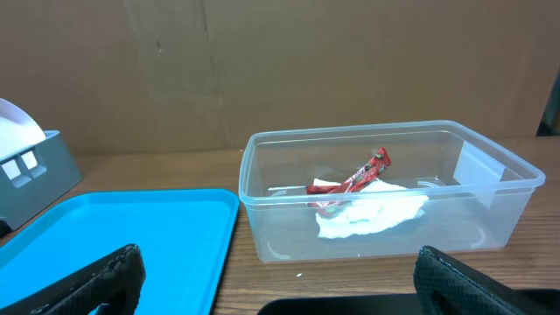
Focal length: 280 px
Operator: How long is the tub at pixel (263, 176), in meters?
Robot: 0.298
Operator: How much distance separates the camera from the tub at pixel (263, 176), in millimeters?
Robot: 465
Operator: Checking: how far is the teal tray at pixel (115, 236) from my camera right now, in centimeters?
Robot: 39.7
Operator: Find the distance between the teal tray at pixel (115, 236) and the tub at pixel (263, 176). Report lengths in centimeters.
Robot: 23.2
